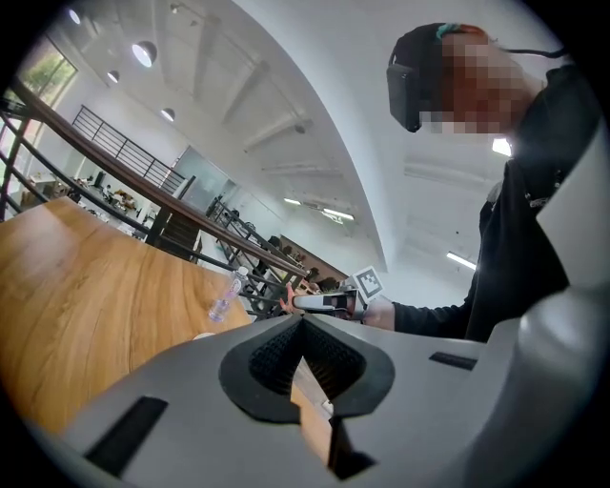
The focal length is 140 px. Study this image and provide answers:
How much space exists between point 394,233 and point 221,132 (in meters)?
5.712

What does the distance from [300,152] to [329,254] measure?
2.989 m

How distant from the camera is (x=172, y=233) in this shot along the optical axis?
3.178 m

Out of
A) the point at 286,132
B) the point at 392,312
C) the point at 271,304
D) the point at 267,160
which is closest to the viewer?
the point at 392,312

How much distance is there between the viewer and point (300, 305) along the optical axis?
26.4 cm

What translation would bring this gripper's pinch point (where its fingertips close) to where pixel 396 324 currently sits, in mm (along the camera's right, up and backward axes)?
(190, -113, -143)

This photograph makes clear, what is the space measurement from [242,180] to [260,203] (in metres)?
1.146

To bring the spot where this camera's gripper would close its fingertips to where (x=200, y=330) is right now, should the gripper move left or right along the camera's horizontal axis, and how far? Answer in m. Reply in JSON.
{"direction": "left", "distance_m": 0.303}

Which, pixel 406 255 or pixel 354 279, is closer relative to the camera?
pixel 354 279

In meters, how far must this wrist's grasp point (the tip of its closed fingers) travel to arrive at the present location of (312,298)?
0.169

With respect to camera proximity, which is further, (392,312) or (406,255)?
(406,255)

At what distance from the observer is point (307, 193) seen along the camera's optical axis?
4.852 metres

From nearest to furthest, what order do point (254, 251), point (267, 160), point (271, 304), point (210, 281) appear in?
point (210, 281) → point (254, 251) → point (271, 304) → point (267, 160)

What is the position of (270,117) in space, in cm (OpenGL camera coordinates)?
(-76.0, 295.3, -262.5)

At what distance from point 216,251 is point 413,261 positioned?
433.1cm

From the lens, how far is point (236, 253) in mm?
2143

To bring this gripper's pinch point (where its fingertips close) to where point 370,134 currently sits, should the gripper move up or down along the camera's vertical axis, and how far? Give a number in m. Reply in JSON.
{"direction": "up", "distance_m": 1.083}

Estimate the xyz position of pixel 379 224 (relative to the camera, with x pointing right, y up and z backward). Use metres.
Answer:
(0.998, 0.283, -1.745)

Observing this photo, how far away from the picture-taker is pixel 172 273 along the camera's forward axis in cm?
43.9

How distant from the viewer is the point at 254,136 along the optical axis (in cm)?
353.3

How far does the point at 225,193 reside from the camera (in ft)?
16.919

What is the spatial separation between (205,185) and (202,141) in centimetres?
161.6

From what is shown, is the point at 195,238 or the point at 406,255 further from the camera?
the point at 195,238

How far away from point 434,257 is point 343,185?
279.8 centimetres

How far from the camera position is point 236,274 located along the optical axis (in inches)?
16.45

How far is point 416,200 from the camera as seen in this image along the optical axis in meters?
2.082

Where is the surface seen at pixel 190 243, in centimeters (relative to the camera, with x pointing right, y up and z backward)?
(-323.1, 7.3, -351.0)
